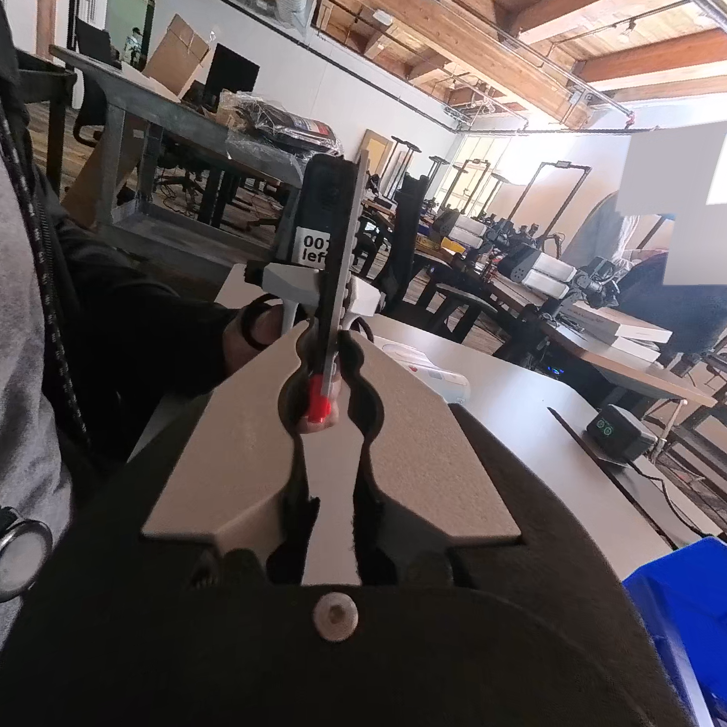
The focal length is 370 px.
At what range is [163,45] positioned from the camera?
1.989 meters

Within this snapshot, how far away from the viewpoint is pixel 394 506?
0.070 meters

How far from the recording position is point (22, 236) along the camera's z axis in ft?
0.568

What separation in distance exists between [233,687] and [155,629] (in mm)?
13

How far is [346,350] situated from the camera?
12.9 cm

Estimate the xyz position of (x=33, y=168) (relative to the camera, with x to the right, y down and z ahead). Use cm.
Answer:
(-21.9, -12.9, 22.9)

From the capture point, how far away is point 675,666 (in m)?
0.243

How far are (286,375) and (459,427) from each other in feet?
0.153

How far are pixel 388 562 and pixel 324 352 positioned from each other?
18.9cm

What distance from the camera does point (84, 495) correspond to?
221 millimetres

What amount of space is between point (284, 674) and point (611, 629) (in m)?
0.047

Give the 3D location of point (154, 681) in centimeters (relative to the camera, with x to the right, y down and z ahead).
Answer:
(-2.5, 3.8, 4.3)

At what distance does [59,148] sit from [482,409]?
234.1cm

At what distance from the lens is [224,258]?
211.0 centimetres

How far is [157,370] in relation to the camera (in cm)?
30.9

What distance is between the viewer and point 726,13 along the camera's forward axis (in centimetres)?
291.6

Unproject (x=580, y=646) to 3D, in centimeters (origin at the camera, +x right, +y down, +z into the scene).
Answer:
(3.0, 3.9, 5.5)

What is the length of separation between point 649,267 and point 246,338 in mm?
2537
